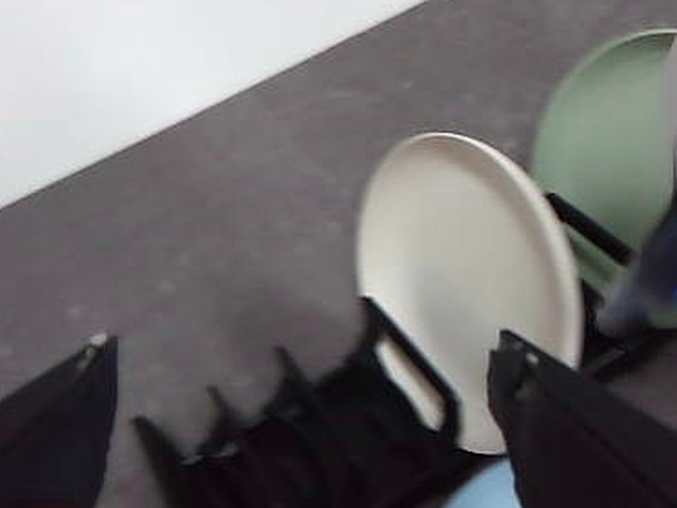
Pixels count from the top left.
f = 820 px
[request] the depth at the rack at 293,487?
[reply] 55 cm.
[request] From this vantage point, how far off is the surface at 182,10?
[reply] 84 cm.
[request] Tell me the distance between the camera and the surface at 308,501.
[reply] 54 cm.
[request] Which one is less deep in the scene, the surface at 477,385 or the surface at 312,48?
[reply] The surface at 477,385.
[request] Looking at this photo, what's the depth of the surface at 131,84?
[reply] 86 cm.
